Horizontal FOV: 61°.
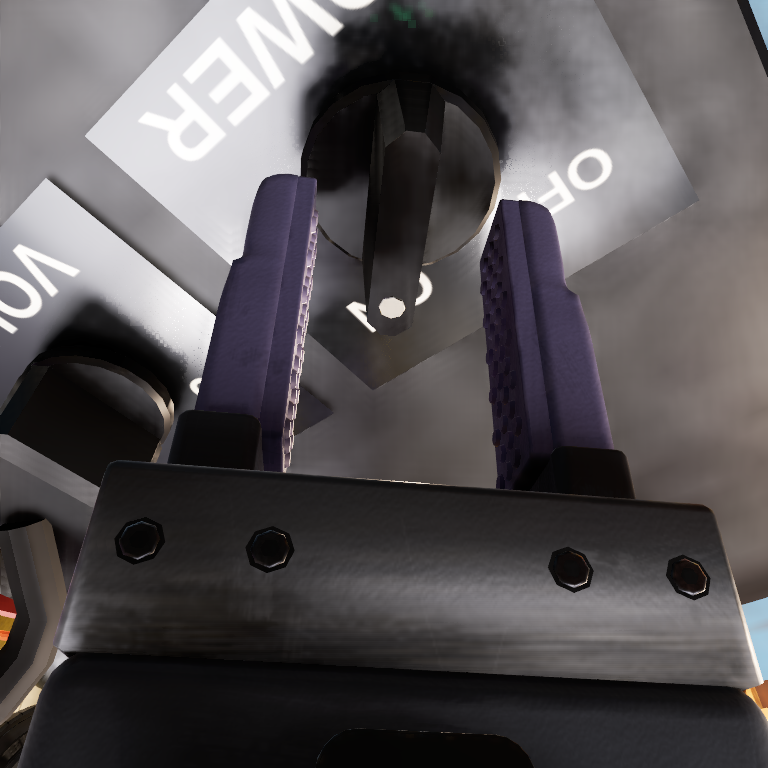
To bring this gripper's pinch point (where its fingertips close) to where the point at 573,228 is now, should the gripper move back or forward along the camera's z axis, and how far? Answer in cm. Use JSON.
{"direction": "forward", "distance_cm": 2.5}

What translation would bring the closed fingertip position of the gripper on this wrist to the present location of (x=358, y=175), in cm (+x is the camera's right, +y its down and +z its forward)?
(-0.9, -1.1, 0.7)

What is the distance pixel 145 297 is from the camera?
6.56 inches

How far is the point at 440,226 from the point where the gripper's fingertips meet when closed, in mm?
18

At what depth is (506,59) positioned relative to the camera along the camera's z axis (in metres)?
0.13

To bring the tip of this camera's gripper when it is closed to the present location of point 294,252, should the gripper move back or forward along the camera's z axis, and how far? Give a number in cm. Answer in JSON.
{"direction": "back", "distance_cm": 2.0}

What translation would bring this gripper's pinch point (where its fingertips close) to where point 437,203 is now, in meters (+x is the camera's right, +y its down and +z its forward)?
(0.008, -0.007, 0.011)

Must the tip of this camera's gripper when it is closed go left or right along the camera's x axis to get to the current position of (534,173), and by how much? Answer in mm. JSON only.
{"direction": "right", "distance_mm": 29}

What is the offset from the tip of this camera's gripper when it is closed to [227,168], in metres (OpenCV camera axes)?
(-0.038, -0.016, 0.016)

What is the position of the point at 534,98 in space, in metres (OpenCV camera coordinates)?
(0.030, -0.057, 0.131)

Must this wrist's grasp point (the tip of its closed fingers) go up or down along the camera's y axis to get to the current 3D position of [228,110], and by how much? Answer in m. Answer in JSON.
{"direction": "up", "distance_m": 0.025}

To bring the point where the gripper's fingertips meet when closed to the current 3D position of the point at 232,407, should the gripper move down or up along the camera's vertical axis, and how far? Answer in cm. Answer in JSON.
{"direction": "down", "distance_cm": 3.5}

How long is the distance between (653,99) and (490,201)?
38 mm

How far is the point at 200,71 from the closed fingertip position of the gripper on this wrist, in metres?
0.05

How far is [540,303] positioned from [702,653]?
0.186 ft

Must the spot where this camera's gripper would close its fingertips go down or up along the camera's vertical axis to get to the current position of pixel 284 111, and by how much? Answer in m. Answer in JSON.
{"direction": "up", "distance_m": 0.024}

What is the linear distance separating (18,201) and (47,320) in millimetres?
34

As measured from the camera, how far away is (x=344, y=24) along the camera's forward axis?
12.3cm

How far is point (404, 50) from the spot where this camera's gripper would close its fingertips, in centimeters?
3.3

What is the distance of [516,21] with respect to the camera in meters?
0.12
